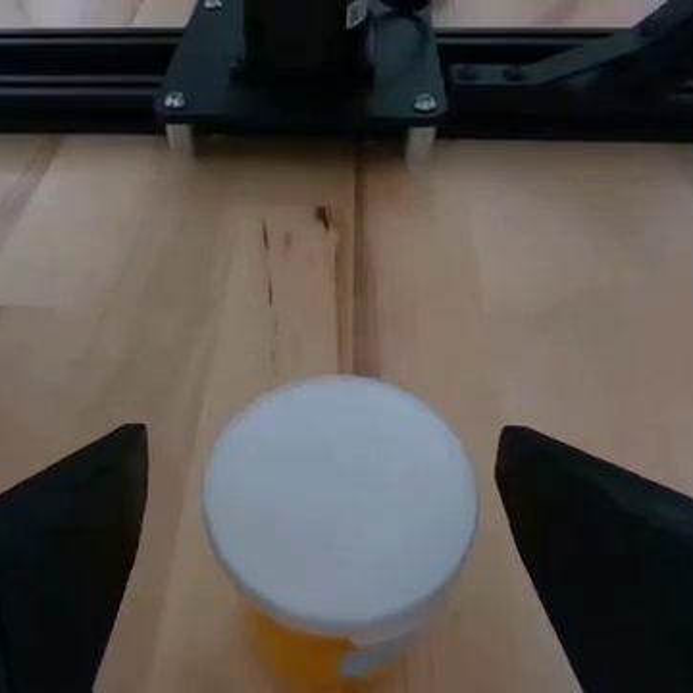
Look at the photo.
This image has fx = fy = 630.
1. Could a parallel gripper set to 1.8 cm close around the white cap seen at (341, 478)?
no
